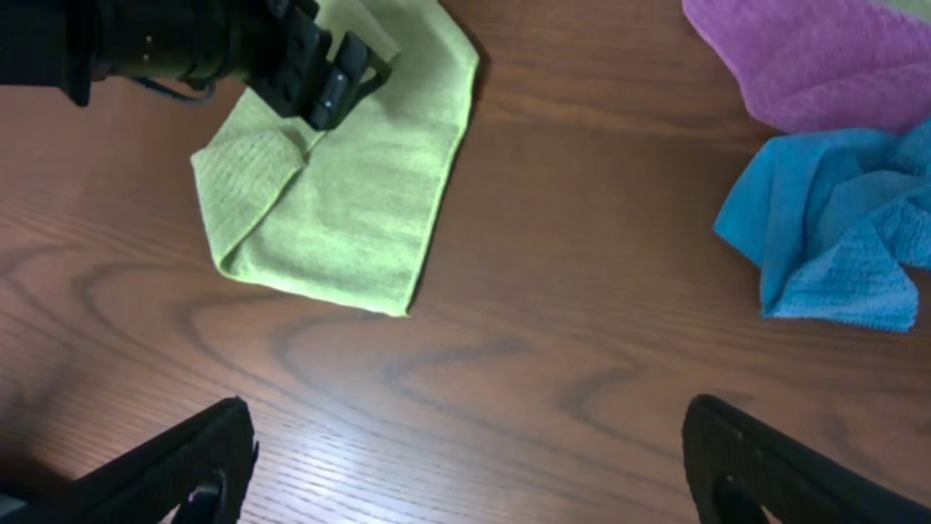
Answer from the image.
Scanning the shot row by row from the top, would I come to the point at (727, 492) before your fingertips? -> No.
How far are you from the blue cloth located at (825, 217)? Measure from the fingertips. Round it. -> Approximately 30 centimeters.
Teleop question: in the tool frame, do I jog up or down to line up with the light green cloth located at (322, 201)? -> Down.
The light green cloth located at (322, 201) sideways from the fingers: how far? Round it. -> 12 centimeters left.
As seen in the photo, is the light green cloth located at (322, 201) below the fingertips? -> No.
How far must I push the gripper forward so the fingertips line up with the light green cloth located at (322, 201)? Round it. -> Approximately 32 centimeters.
